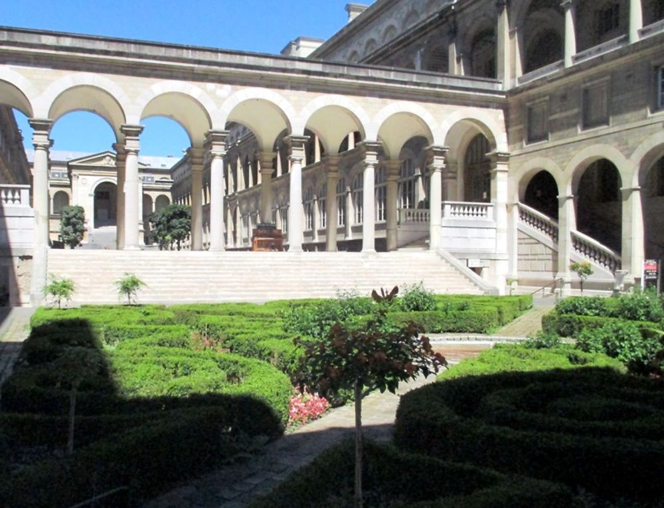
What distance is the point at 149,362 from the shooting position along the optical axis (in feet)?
29.2

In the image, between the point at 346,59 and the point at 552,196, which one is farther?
the point at 346,59

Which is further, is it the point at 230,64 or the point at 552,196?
the point at 552,196

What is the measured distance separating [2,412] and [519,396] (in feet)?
18.2

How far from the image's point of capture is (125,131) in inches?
991

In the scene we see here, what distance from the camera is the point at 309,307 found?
14531 mm

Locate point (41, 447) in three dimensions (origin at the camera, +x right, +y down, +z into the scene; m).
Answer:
(-2.79, 1.86, 6.11)

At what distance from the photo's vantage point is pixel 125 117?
83.0ft

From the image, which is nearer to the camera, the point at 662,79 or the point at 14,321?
the point at 14,321

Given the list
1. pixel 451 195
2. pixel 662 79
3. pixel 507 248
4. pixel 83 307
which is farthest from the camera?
pixel 451 195

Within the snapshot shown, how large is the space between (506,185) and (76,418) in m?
27.2

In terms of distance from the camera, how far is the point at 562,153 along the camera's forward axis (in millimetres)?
27875

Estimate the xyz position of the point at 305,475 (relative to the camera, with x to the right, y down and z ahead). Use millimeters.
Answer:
(-199, 1680, 4832)

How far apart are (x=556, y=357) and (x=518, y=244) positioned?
21.0 meters

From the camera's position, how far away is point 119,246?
2822 cm

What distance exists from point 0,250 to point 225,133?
9.90m

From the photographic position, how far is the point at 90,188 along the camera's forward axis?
7681cm

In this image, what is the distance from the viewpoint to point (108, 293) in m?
20.8

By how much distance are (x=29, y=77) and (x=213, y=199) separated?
8181 millimetres

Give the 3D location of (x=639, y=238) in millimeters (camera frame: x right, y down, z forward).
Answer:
(11709, -608, 24250)

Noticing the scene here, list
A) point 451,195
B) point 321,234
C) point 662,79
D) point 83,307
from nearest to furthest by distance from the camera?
point 83,307 < point 662,79 < point 451,195 < point 321,234

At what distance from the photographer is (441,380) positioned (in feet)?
26.5

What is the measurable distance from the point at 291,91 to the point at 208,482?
78.3 feet
